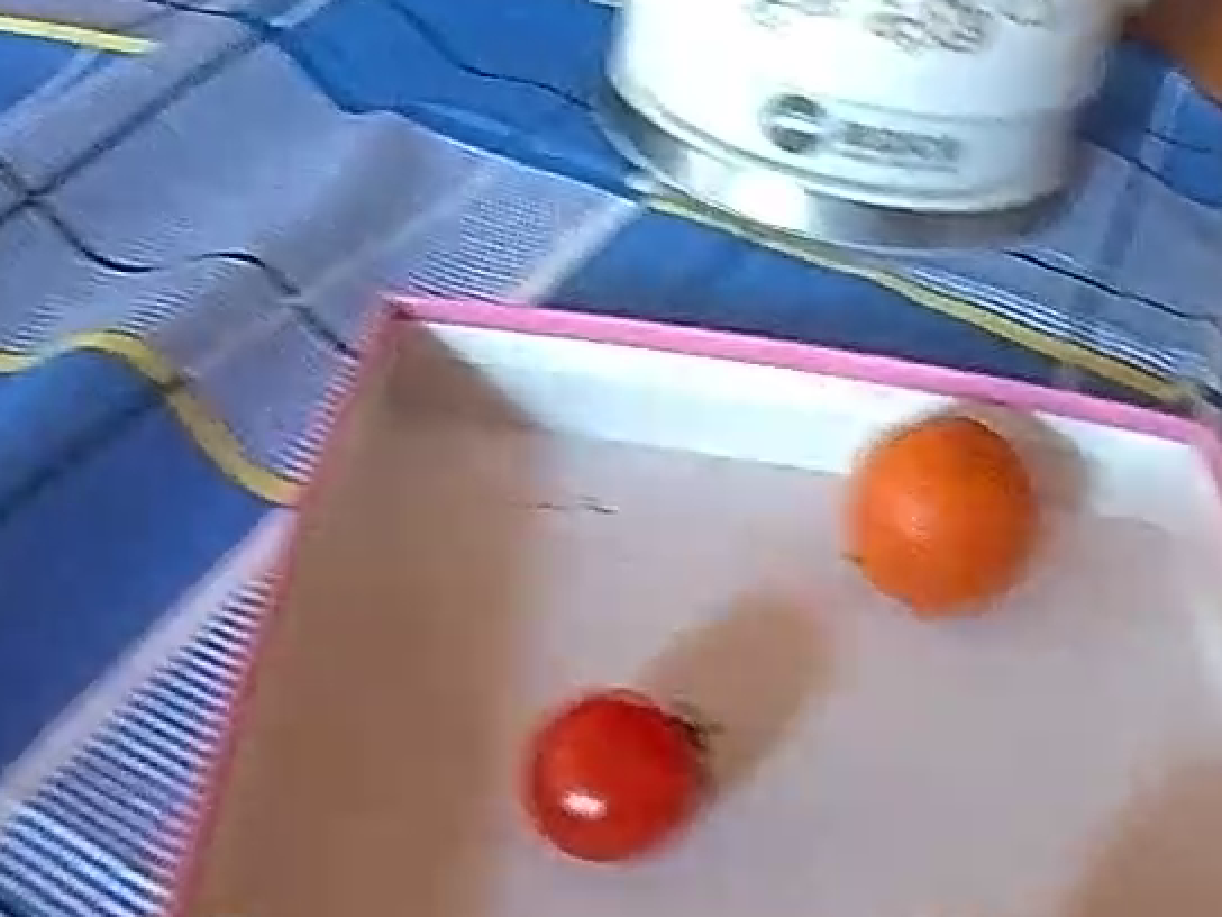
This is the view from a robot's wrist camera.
Which vertical line of a 3x3 composition grid lies farther from the pink-rimmed tray at pixel (814,904): right or left? Answer: left
Suppose the image is mirrored across its vertical midline. Is the pink-rimmed tray at pixel (814,904) then right or left of centre? Answer: left
